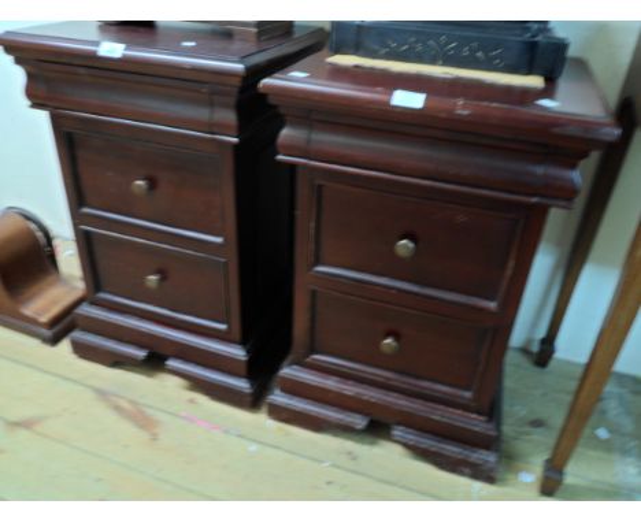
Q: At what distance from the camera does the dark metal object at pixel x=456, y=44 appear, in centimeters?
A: It's 126.8 centimeters away.
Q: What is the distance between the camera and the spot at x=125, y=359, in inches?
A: About 64.3 inches.
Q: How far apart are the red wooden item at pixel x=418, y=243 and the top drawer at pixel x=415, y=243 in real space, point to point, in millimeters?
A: 4 millimeters
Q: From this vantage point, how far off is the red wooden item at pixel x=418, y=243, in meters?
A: Around 1.315 meters.
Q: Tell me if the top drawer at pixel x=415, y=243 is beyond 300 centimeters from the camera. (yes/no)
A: no
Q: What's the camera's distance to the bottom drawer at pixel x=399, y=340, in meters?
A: Depth: 1.416 meters.
